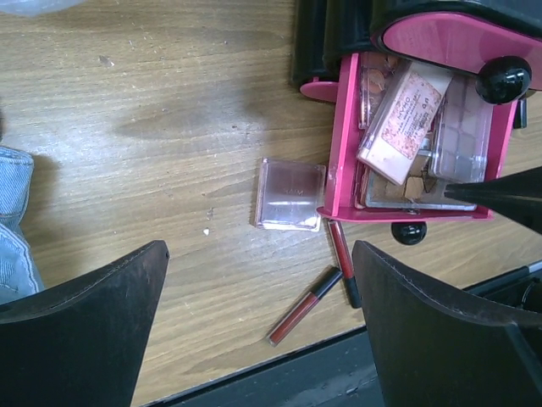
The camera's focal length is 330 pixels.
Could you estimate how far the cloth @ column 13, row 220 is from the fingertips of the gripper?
7.6 inches
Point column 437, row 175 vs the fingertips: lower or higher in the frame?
higher
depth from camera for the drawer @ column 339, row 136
9.7 inches
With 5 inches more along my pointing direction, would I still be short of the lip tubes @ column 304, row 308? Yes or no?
no
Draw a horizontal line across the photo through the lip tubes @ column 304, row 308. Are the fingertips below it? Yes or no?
no
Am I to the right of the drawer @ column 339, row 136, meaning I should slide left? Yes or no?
no
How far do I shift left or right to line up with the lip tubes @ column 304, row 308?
right: 1.5 inches
